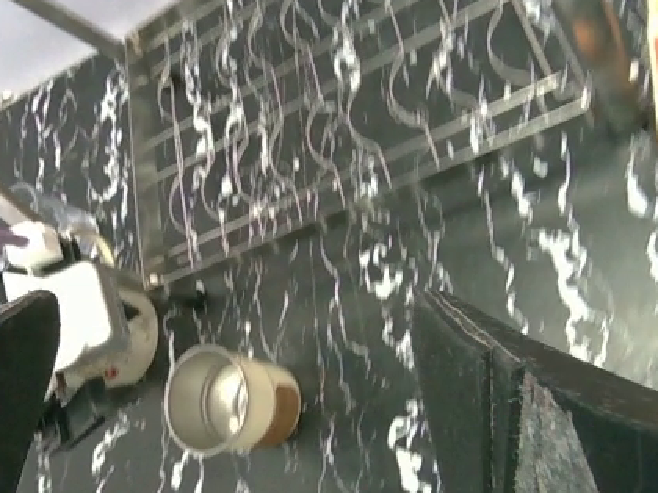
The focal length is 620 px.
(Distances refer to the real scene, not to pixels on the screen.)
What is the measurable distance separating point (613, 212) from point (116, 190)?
499 mm

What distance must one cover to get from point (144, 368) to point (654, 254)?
1.435ft

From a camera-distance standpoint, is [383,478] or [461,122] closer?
[383,478]

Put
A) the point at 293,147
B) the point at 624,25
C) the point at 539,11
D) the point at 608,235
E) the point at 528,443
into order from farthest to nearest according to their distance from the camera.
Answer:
the point at 293,147, the point at 539,11, the point at 624,25, the point at 608,235, the point at 528,443

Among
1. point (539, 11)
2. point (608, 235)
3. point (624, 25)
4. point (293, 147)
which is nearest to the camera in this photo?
point (608, 235)

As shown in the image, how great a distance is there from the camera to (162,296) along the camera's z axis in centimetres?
60.1

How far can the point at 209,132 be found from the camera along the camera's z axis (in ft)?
2.05

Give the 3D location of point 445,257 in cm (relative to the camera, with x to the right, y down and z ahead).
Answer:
(8.6, 0.8, 46.9)

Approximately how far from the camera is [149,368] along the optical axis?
1.929ft

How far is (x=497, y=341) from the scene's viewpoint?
0.357 ft

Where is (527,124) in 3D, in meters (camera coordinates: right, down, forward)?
(0.144, -0.089, 0.463)

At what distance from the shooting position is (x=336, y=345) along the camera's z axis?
19.55 inches

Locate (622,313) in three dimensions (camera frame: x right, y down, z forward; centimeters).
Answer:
(18.2, 4.2, 40.3)

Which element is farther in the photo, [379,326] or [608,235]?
[379,326]

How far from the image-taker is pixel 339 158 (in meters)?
0.54

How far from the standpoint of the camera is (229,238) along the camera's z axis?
578 millimetres

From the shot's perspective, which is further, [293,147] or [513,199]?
[293,147]

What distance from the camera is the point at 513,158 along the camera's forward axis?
46.1 centimetres

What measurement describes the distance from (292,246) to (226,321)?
0.09m

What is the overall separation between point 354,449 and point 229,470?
0.12 meters

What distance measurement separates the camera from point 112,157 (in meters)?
0.70

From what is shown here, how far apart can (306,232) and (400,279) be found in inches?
3.91

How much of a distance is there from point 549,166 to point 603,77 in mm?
98
